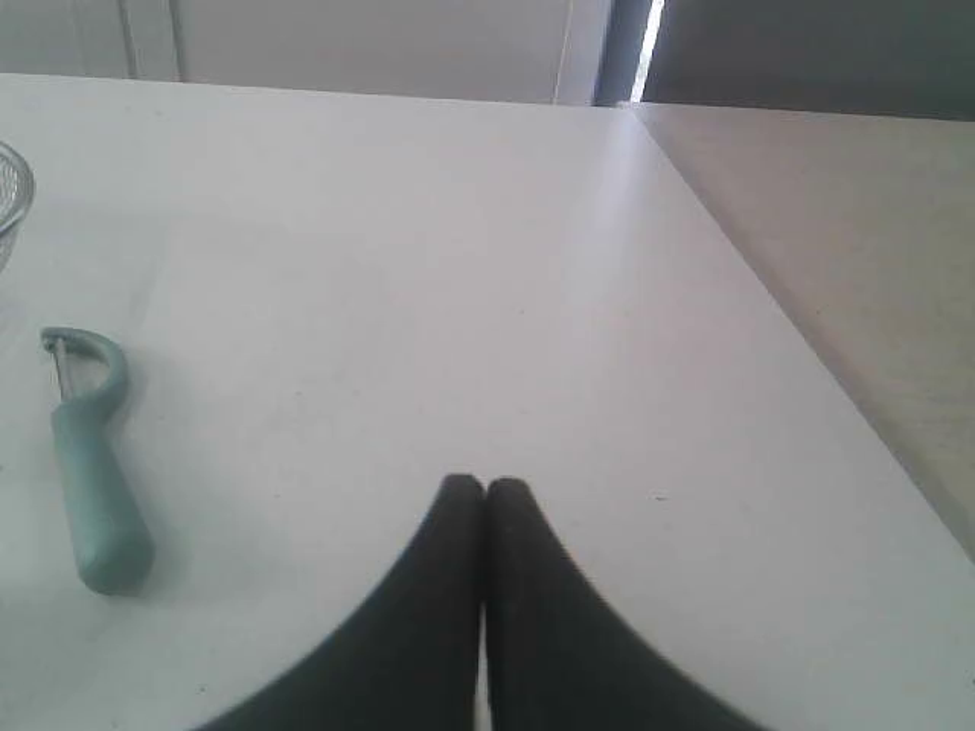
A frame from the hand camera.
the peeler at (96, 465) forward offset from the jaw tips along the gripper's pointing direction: 169 millimeters
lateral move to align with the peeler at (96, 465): 157 millimeters to the left
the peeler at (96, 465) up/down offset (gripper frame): 84 millimeters down
